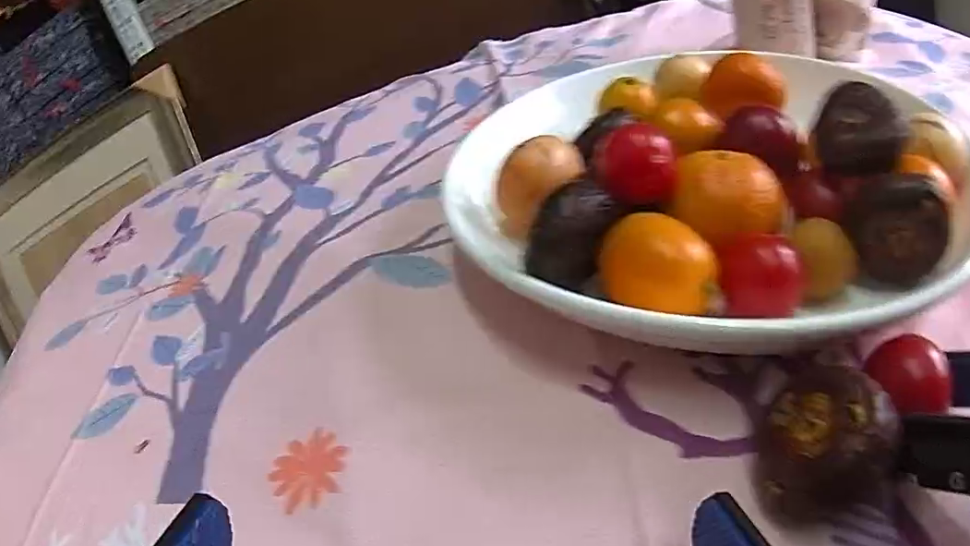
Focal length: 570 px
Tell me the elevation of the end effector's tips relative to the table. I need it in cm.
Approximately 3.4 cm.
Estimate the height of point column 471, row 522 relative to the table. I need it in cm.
Approximately 0.0 cm.
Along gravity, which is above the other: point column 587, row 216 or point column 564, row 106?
Point column 587, row 216.
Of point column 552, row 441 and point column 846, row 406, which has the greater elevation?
Point column 846, row 406.
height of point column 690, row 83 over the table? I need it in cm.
Approximately 2.9 cm.
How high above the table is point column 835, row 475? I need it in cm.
Approximately 2.1 cm.
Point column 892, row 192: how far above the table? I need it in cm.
Approximately 4.5 cm.
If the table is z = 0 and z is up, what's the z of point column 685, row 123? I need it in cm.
Approximately 3.4 cm.
